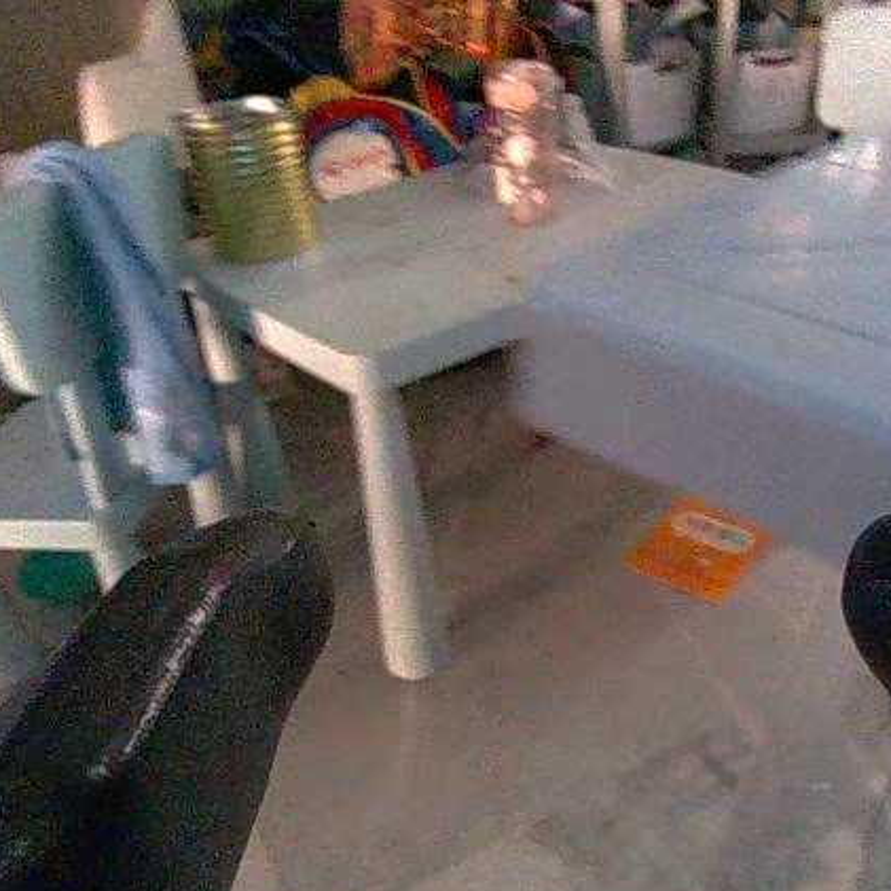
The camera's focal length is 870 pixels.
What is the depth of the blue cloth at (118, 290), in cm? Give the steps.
Real size ≈ 34.5 cm
Edge pixels: (59, 142), (192, 477)
Size in the image = √((192 - 59)² + (477 - 142)²) = 360 px
Distance from the camera = focal length × real size / size in the image = 870 × 34.5 / 360 = 83.4 cm
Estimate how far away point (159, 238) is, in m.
0.98
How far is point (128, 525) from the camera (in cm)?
94.7
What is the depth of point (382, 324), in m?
0.88
